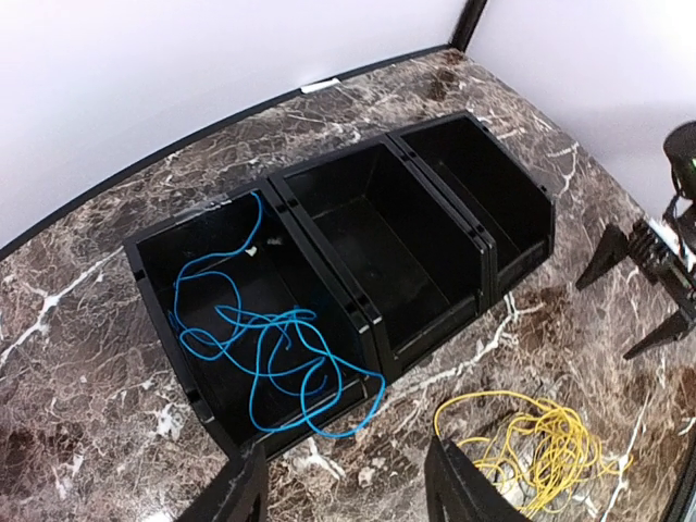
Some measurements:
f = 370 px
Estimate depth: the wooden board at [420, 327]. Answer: Not in this picture
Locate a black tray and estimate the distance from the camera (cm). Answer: [147, 277], 22.4 centimetres
